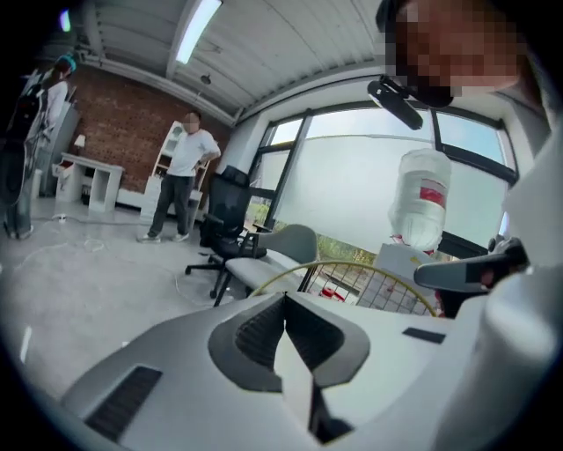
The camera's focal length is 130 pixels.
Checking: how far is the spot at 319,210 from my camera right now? The camera is 1.40 m from the spot at 319,210.
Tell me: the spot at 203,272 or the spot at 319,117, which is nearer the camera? The spot at 203,272 is closer to the camera.
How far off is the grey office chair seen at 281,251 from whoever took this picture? The depth is 0.97 m.
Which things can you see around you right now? I can see people, a black office chair, a grey chair, a large clear water bottle, a wire basket, white furniture, windows and ceiling lights.
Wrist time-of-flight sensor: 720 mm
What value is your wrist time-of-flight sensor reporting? My wrist time-of-flight sensor is reporting 720 mm.
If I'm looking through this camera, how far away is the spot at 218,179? 1.15 m, roughly.
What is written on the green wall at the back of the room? The wall at the back is not green; it is reddish-brown brick.
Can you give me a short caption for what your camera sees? A gripper's view of a bright, industrial-style room with people standing around and chairs near the windows.
